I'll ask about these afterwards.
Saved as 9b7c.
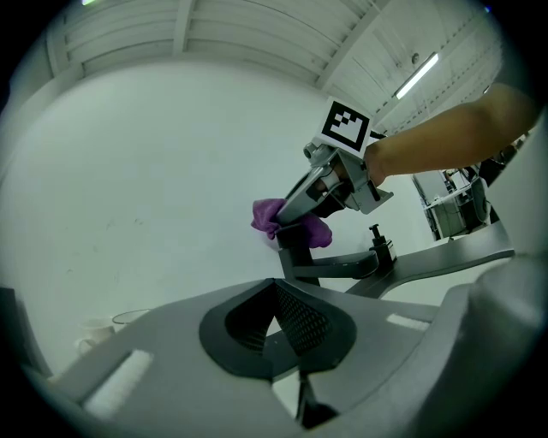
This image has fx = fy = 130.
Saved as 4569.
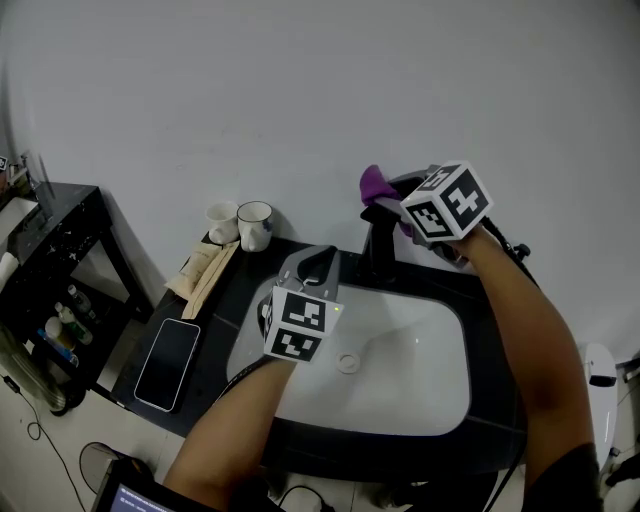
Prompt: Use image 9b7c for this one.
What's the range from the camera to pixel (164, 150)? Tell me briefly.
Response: Estimated at 23.5 centimeters.

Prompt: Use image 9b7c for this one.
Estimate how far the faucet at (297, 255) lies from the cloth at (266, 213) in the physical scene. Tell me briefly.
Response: I'd say 8.1 centimeters.

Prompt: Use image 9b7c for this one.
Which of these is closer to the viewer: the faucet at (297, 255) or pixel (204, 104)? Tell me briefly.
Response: The faucet at (297, 255) is nearer the lens.

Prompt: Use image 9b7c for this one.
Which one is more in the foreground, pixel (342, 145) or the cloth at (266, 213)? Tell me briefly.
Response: It looks like pixel (342, 145) is nearer.

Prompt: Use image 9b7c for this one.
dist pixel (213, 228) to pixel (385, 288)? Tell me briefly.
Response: About 37.6 centimeters.

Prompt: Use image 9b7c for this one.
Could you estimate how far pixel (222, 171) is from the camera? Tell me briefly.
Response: Looks like 27.8 centimeters.

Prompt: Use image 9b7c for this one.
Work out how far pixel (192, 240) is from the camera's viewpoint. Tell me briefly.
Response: Roughly 20.5 centimeters from the viewpoint.

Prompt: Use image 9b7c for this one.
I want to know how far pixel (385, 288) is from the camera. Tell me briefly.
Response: Looks like 20.5 centimeters.

